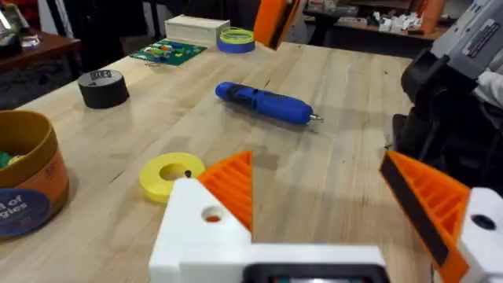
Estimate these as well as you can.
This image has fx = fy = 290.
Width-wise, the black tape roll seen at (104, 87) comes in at 0.084 m.
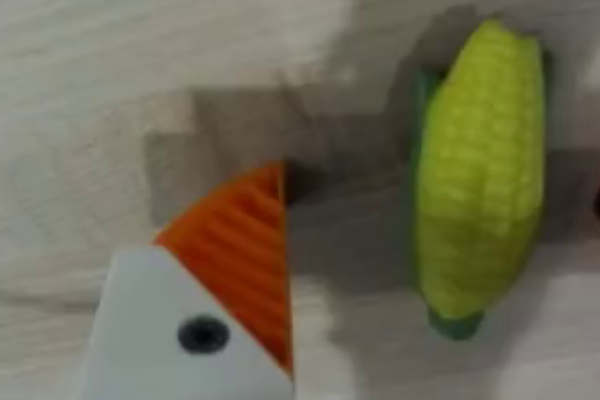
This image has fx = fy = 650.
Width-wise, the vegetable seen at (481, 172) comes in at 0.034 m.
